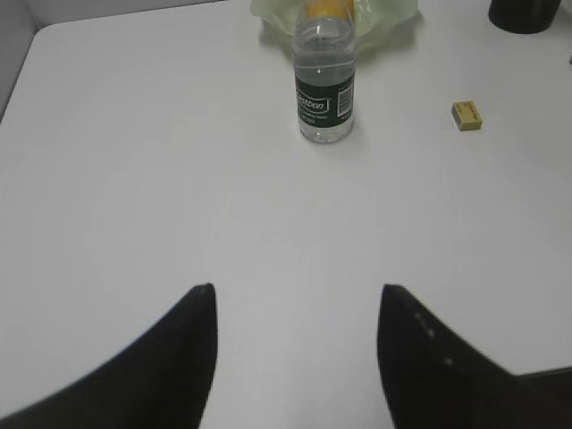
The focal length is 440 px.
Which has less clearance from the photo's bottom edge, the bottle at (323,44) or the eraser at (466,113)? The eraser.
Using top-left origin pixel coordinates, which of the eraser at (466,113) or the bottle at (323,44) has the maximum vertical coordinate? The eraser.
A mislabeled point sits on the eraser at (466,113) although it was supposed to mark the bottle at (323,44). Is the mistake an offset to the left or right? Right.
